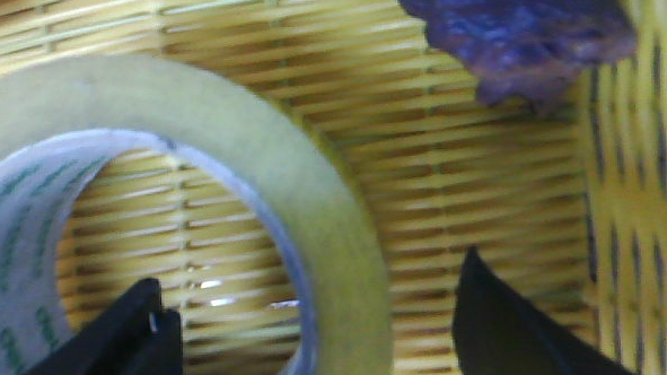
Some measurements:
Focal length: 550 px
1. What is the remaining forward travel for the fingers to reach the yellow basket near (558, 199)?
About 3.6 centimeters.
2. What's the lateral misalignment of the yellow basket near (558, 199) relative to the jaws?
6.3 centimeters right or so.
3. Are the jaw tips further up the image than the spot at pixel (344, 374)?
Yes.
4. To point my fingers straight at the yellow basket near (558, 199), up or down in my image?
I'd say up.
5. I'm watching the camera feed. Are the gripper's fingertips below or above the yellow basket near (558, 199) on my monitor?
In the picture, the gripper's fingertips are below the yellow basket near (558, 199).
